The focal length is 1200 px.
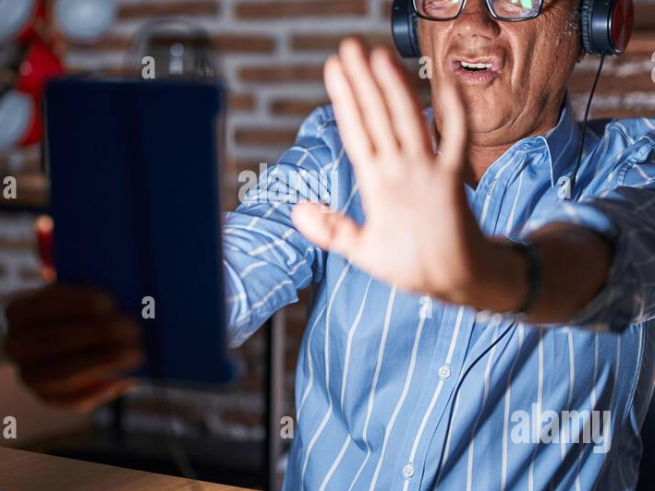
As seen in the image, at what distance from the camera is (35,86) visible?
3.12 metres

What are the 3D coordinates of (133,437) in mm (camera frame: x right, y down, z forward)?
(-530, 523, 3254)

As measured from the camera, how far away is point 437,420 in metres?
1.40

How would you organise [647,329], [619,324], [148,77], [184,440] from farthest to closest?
[184,440] → [647,329] → [619,324] → [148,77]

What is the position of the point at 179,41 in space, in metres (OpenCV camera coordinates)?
(-0.38, -0.52, 3.06)

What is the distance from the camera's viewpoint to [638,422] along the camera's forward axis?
1386 mm

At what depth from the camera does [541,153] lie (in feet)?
4.99

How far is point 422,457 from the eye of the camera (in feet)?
4.61

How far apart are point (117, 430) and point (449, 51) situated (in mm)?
2024

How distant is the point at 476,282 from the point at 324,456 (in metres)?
0.64

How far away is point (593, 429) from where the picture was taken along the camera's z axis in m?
1.38

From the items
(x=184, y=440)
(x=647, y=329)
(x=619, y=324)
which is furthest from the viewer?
(x=184, y=440)

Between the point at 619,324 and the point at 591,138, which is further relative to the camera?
the point at 591,138

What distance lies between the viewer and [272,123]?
3011 mm

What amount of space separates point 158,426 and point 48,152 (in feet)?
8.25

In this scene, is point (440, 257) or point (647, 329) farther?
point (647, 329)

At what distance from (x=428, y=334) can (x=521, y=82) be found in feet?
1.15

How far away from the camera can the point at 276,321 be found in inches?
98.0

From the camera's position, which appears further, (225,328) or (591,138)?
(591,138)

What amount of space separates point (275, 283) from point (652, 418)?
0.48 metres

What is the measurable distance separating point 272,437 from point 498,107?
48.8 inches

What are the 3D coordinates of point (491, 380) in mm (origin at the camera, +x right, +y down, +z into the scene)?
(192, 158, 1406)

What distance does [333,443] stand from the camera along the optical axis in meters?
1.48
